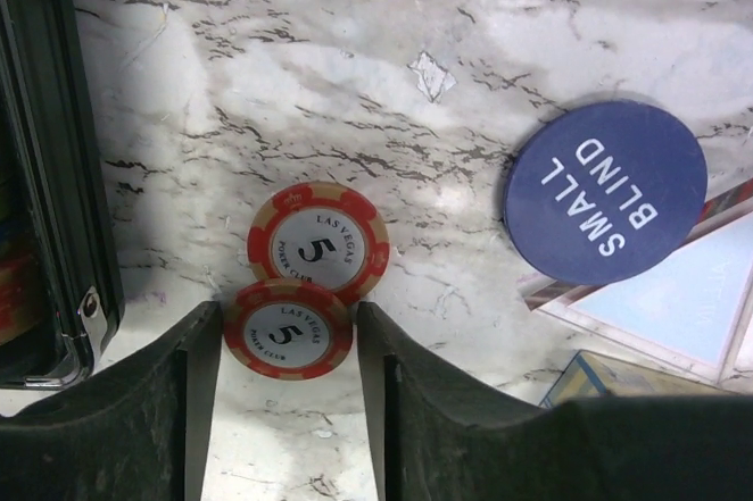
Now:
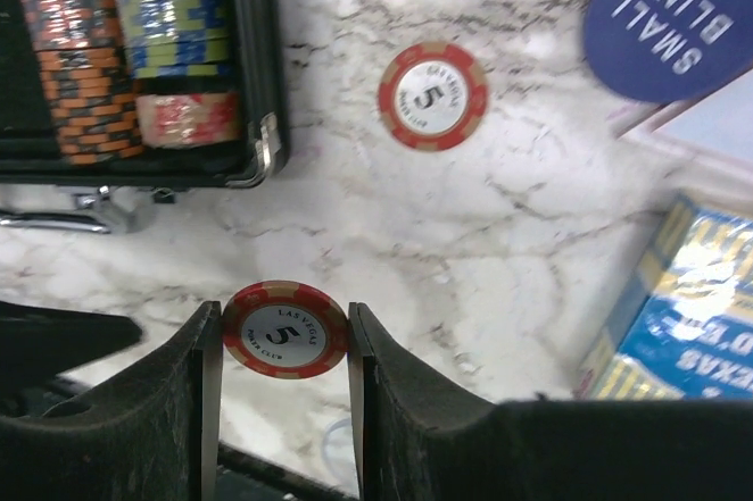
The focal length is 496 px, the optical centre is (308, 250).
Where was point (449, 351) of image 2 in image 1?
[331, 498]
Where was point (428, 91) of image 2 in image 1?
[315, 243]
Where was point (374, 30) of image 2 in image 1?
[241, 157]
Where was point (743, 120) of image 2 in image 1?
[649, 300]
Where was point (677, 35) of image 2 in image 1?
[603, 218]
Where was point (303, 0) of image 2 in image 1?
[134, 104]
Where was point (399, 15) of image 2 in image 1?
[276, 143]
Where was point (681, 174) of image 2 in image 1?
[581, 338]
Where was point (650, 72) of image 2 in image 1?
[575, 249]
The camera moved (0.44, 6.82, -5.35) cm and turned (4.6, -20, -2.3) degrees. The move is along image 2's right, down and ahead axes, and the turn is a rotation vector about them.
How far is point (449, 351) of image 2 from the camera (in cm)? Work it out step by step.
In image 1: (331, 498)
Lens distortion: small
Without the rotation = (331, 498) rotated by (-4.6, 20, 2.3) degrees = (508, 578)
Shift in y = 578 − 351 = 227 px
Pixels from centre = 578 − 250 = 328 px
Depth = (focal length × move down − pixels from centre × move ahead) ÷ shift = (496 × 6.82 − 328 × (-5.35)) ÷ 227 = (3382.72 − (-1754.8)) ÷ 227 = 5137.52 ÷ 227 = 22.6 cm
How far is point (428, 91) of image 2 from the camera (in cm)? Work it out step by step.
In image 1: (315, 243)
Lens distortion: small
Without the rotation = (315, 243) rotated by (-4.6, 20, 2.3) degrees = (496, 288)
Shift in y = 288 − 91 = 197 px
Pixels from centre = 288 − 250 = 38 px
Depth = (focal length × move down − pixels from centre × move ahead) ÷ shift = (496 × 6.82 − 38 × (-5.35)) ÷ 197 = (3382.72 − (-203.3)) ÷ 197 = 3586.02 ÷ 197 = 18.2 cm
